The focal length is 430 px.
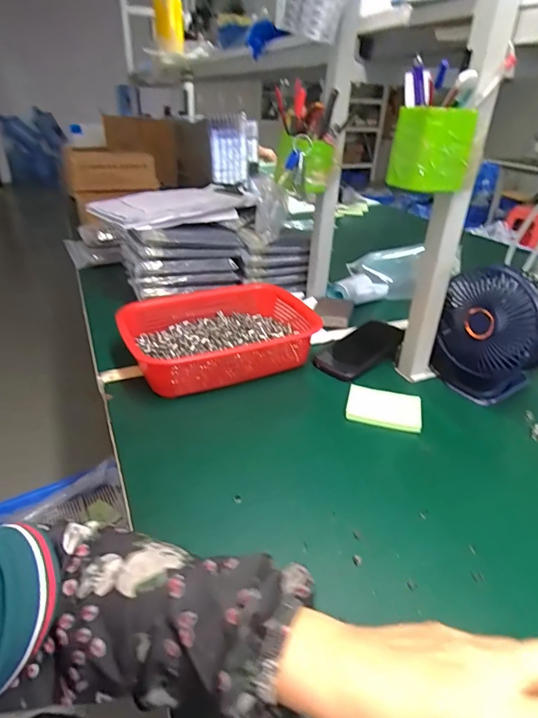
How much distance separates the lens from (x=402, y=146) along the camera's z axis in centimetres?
49.2

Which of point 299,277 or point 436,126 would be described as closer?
point 436,126

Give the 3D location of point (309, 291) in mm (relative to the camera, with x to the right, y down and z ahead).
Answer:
(87, -146, 937)

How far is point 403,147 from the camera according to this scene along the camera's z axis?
1.608ft

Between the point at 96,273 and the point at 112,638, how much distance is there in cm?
104.2

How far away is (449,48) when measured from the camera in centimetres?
68.2

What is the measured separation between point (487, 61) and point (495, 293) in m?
0.277

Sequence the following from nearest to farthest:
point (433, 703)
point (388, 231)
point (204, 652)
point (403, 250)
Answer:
1. point (433, 703)
2. point (204, 652)
3. point (403, 250)
4. point (388, 231)

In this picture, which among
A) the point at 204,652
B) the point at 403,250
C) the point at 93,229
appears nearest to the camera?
the point at 204,652

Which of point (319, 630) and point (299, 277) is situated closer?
point (319, 630)

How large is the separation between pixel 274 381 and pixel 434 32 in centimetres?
57.1

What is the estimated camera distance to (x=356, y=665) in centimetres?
21.6

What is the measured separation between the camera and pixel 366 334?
2.480 ft

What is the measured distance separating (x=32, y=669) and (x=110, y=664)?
0.173ft

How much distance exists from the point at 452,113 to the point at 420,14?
0.269m

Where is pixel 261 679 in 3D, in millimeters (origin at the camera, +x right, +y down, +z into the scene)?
(-4, 160, 217)

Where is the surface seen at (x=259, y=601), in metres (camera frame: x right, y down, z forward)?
(-0.005, 0.127, 0.227)

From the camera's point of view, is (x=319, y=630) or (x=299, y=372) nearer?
(x=319, y=630)

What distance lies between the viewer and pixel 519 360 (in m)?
0.586

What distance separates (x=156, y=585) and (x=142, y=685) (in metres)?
0.056

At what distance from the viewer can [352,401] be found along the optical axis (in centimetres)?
60.3

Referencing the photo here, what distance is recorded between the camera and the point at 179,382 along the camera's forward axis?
59.3 centimetres

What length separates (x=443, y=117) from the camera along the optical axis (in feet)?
1.491
